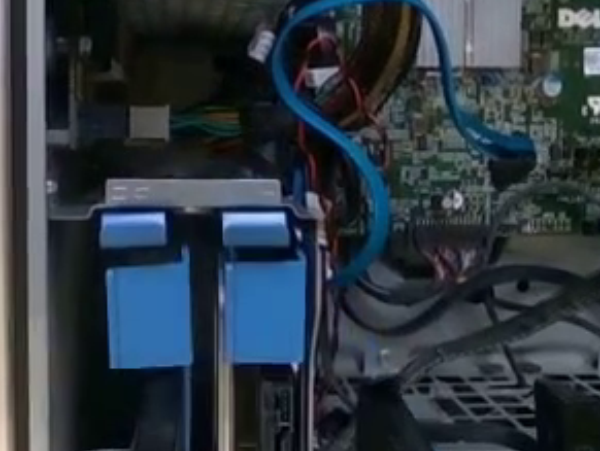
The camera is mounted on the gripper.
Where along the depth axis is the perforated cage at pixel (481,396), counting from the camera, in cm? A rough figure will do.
34cm
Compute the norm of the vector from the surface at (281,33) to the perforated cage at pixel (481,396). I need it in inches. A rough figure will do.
7in
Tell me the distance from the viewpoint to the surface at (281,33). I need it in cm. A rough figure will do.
24cm
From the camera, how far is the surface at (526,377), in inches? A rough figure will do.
15in
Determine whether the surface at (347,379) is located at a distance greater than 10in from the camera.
Yes
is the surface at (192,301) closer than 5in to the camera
No
